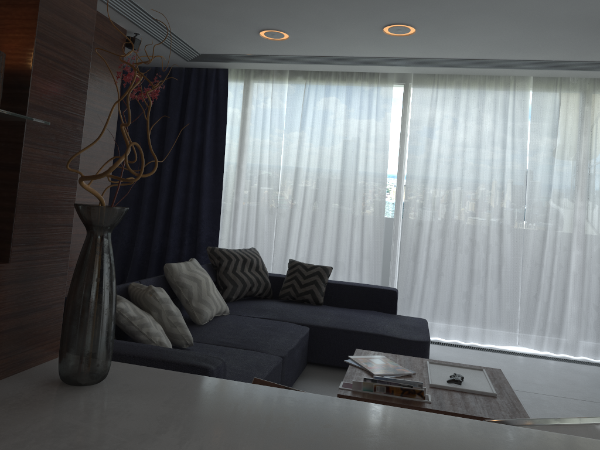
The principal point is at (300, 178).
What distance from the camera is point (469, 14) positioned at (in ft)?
11.7

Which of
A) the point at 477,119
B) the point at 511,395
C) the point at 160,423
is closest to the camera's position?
the point at 160,423

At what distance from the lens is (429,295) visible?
5.00 metres

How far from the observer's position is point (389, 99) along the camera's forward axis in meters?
5.25

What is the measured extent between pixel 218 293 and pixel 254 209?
73.3 inches

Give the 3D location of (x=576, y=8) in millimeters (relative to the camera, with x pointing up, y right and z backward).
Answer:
(1090, 1771, -3311)

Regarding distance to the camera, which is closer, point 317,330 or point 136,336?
point 136,336

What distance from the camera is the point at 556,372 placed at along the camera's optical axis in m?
4.12

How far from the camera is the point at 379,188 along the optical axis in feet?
17.1

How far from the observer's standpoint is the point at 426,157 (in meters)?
5.02

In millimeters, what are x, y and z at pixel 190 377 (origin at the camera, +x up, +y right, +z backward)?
(-412, -228, -1074)

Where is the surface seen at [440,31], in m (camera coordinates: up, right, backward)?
(1.11, 1.06, -3.91)

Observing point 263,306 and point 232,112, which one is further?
point 232,112

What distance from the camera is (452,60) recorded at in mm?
4586

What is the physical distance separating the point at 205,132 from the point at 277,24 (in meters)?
1.84

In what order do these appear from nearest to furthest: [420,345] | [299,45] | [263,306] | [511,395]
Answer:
[511,395]
[420,345]
[263,306]
[299,45]

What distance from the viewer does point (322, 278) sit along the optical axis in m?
4.50

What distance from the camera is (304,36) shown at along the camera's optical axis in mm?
4278

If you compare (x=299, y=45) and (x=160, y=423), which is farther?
(x=299, y=45)

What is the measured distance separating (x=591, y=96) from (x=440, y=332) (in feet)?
8.58

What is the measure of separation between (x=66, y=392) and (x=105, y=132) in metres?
3.66

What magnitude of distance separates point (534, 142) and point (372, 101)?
158cm

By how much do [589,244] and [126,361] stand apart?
4.29m
